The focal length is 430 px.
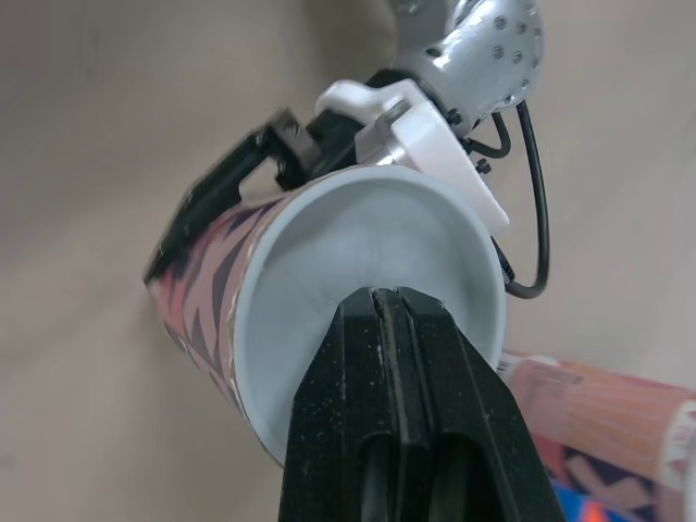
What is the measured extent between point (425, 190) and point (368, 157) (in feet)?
0.139

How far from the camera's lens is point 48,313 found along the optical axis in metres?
0.154

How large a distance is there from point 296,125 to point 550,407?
0.585 feet

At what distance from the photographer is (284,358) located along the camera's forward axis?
0.097m

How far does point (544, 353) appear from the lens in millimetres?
284

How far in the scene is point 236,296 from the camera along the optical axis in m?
0.081

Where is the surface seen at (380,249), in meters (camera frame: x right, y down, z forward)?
(0.008, -0.003, 0.109)

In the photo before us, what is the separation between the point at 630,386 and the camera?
198mm

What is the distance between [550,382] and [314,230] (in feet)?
0.584

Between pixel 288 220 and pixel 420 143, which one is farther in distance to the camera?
pixel 420 143

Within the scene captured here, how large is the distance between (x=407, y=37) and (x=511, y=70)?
0.048 metres

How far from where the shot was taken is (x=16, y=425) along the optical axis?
15.1cm

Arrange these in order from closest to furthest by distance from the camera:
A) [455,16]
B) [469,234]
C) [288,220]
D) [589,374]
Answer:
[288,220], [469,234], [455,16], [589,374]

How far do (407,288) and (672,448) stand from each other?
0.149 metres

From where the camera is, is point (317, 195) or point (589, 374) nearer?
point (317, 195)

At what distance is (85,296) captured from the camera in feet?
0.523

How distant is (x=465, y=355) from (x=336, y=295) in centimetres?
4.3

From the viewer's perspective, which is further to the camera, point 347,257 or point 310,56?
point 310,56

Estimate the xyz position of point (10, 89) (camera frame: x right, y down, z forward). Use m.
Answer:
(-0.118, -0.060, 0.145)

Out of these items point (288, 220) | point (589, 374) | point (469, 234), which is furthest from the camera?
point (589, 374)

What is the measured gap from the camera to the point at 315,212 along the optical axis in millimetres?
99

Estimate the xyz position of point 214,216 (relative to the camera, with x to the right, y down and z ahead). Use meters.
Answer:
(-0.044, -0.015, 0.136)

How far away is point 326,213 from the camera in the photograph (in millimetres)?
100
